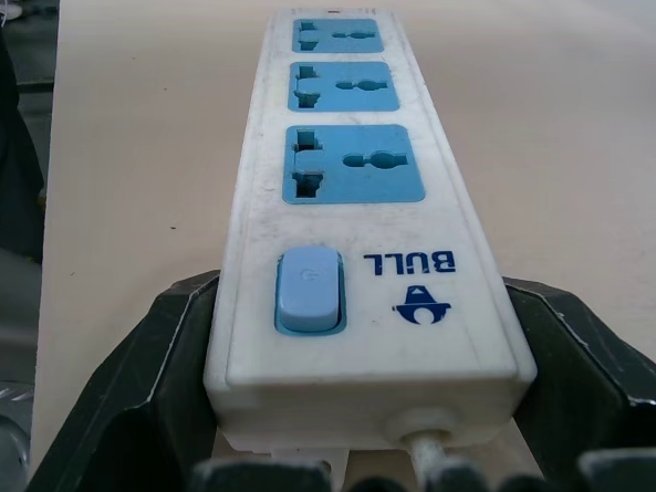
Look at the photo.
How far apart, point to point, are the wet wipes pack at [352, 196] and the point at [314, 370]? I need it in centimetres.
I don't see a wet wipes pack.
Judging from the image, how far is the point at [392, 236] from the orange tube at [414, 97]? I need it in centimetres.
The camera can't see the orange tube from here.
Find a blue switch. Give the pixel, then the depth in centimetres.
[310, 289], 7.2 cm
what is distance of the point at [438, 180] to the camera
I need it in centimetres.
9.7 cm
